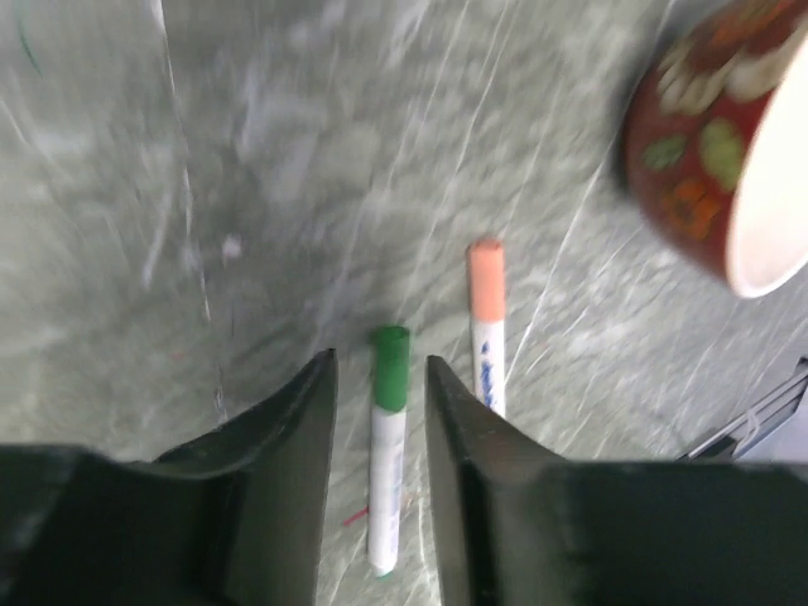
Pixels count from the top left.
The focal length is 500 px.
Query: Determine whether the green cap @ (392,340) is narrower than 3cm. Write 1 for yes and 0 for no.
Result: 1
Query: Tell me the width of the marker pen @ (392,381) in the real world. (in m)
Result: Roughly 0.013m.
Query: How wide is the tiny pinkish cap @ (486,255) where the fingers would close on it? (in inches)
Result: Somewhere near 0.5in.
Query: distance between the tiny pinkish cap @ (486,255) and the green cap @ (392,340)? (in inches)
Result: Approximately 1.8in.
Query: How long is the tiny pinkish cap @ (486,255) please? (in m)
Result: 0.032m or so.
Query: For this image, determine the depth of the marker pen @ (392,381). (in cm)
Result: Somewhere near 17.7cm.
